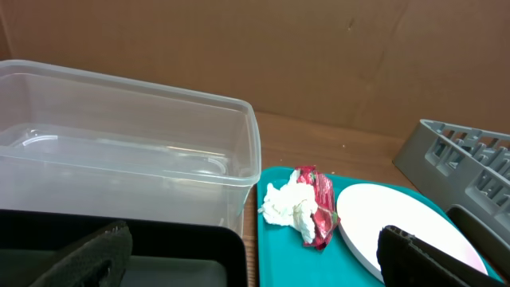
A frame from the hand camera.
Is the teal tray at (295,265) sitting left or right of the fingertips?
Answer:
right
According to the camera on the gripper, do we move up or down to point at the teal tray at (295,265)?
Answer:
down
What forward advance puts the fingertips level with the teal tray at (295,265)?
Answer:
approx. 12.4 cm
